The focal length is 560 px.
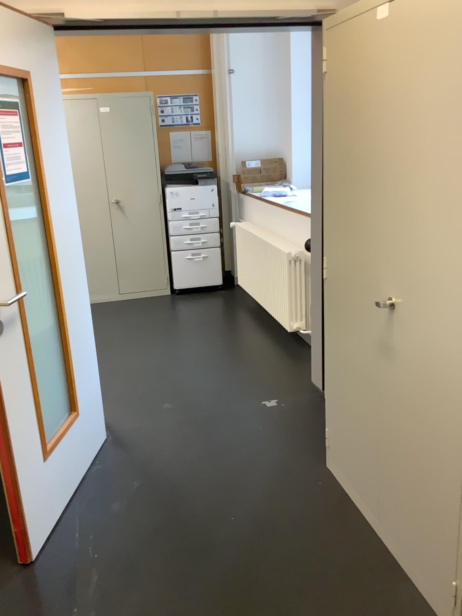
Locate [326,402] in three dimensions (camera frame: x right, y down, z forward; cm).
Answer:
(42, 41, 248)

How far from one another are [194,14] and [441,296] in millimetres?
1841

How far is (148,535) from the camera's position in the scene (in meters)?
2.24

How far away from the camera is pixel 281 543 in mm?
2165

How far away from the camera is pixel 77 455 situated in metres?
2.58

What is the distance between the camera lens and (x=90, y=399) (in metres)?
2.70

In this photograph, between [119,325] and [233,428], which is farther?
[119,325]

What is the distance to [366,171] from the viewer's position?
190cm

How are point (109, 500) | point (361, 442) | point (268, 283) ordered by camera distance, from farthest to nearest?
1. point (268, 283)
2. point (109, 500)
3. point (361, 442)

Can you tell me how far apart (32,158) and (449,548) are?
201cm

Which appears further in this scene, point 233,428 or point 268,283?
point 268,283

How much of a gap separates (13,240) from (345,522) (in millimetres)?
1660

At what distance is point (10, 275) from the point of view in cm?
194

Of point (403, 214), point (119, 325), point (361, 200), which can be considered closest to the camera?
point (403, 214)

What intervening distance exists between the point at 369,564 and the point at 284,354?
206 cm

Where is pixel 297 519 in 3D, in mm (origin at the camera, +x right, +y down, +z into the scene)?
(268, 851, 2290)

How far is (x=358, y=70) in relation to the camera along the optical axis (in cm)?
185

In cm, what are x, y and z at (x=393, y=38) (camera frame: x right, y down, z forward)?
(47, -78, 162)

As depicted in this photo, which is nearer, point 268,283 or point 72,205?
point 72,205

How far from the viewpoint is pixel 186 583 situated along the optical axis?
2001 millimetres

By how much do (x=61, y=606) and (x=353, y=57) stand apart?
2.11 meters

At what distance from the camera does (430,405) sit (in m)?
1.69

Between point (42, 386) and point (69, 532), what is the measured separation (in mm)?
599
